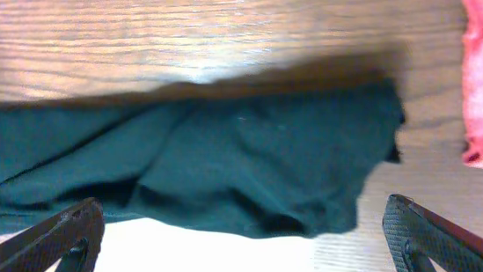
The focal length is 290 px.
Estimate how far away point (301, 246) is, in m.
0.283
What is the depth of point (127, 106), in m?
0.259
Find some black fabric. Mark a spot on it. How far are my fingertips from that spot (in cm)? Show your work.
Where the fingertips would meet: at (240, 219), depth: about 9.5 cm
Black fabric: at (248, 167), depth: about 21.5 cm
Ahead = object depth - fingertip depth = 21.5 - 9.5 = 12.0 cm
Right of the fingertips: about 0.6 cm
Down from the fingertips: about 0.5 cm
Distance = sqrt(ahead^2 + right^2 + down^2) = sqrt(12.0^2 + 0.6^2 + 0.5^2) = 12.0 cm
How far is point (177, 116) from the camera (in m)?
0.226
